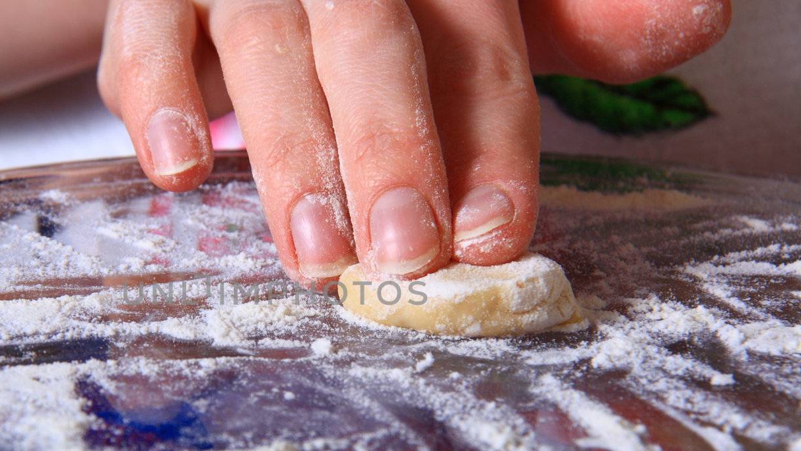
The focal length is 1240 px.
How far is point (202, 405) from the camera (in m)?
0.206
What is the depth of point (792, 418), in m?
0.205
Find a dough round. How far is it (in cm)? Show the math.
Location: (471, 298)
Endpoints: (341, 298), (574, 300)
Apparent span = √((574 - 341)² + (300 - 298)²) = 233 px
Actual span ≈ 4.3 cm
Depth = focal length · actual span / apparent span = 1240 · 4.3 / 233 = 22.9 cm
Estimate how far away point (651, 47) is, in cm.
28.7
